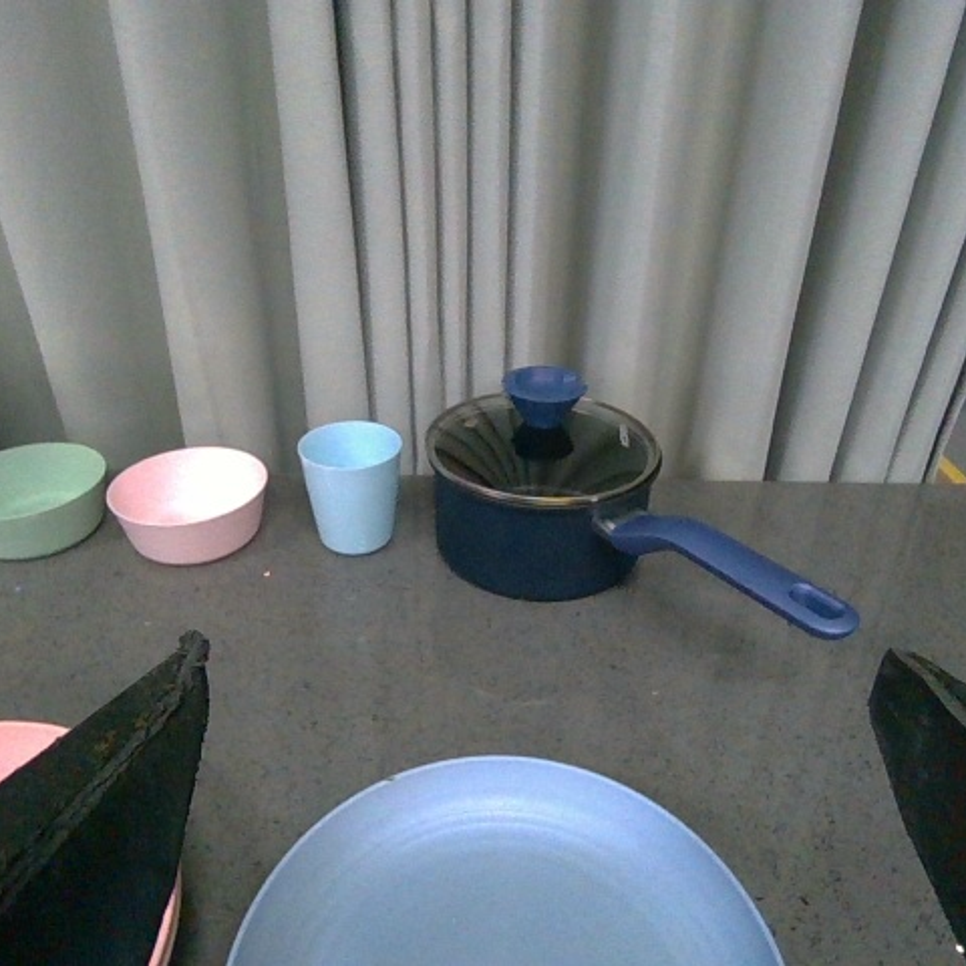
camera image wise should i go up or down to be aiming at the blue plate at (508, 872)
Tell me briefly. Down, toward the blue plate at (508, 872).
In the approach direction, what's the distance between the fingertips and the blue plate at (508, 872)? Tell me briefly. About 0.157 m.
